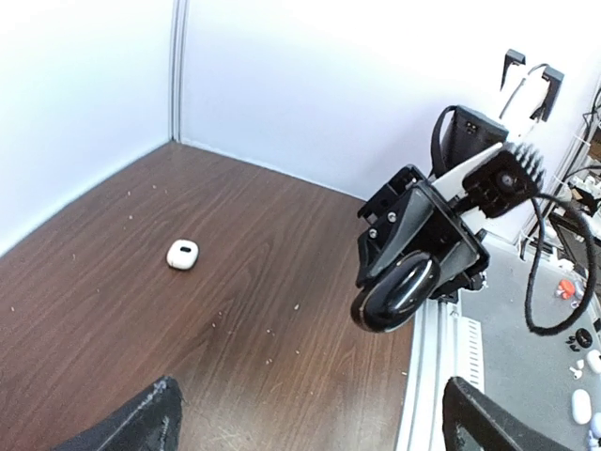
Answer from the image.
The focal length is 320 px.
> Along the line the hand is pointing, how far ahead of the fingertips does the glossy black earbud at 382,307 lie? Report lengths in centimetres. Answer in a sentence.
For the fingertips to be even with the glossy black earbud at 382,307, the arm must advance 5.9 centimetres.
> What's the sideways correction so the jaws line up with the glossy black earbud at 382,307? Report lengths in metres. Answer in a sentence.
Relative to the jaws, the side-to-side position of the glossy black earbud at 382,307 is 0.035 metres to the right.
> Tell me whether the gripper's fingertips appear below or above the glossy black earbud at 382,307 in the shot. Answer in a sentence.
The gripper's fingertips appear below the glossy black earbud at 382,307 in the shot.
